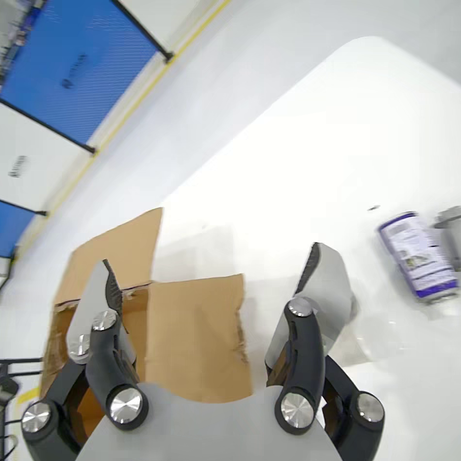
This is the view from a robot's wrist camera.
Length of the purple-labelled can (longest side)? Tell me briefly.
Around 95 millimeters long.

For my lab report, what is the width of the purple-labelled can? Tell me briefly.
47 millimeters wide.

